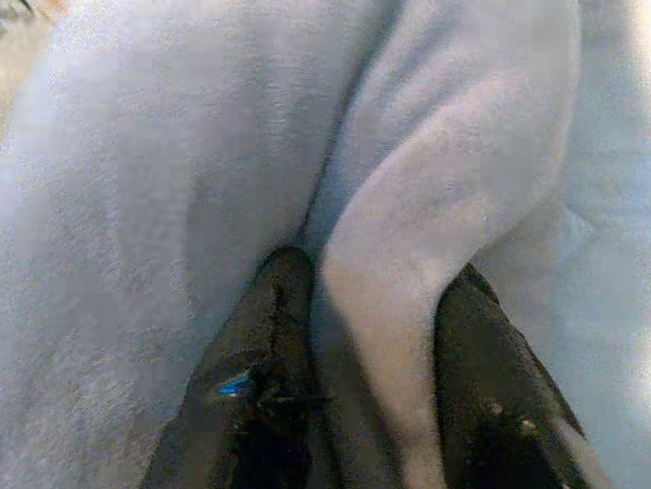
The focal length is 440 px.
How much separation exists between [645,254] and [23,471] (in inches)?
6.80

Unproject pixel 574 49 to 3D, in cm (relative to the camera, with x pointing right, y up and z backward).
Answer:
(5.1, 4.0, -8.8)

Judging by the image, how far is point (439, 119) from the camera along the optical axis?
8.1 cm

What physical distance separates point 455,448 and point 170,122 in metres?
0.071

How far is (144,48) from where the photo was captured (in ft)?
0.260

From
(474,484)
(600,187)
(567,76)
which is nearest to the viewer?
(474,484)

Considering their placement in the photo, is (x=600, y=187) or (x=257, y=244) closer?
(x=257, y=244)

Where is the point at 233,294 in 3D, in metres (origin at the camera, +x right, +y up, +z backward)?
(-0.018, -0.010, -0.087)

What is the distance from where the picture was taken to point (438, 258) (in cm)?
7.5

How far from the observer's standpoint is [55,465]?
0.068m

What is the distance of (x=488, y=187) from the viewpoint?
7.9 centimetres

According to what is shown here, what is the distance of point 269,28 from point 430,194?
4.3 cm

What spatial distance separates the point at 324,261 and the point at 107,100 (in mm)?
49

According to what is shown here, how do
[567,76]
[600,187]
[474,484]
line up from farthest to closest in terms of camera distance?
[600,187] > [567,76] > [474,484]

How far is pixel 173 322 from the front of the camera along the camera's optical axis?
78 millimetres

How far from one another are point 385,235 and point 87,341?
0.054 metres

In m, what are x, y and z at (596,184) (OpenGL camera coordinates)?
(0.104, 0.023, -0.166)

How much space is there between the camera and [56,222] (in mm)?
72

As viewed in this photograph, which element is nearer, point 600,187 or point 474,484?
point 474,484

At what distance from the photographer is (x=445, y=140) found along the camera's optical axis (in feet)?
0.260

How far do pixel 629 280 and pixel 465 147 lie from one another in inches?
4.03

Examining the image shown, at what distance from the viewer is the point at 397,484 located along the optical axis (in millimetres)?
67

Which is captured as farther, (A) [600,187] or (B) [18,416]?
(A) [600,187]
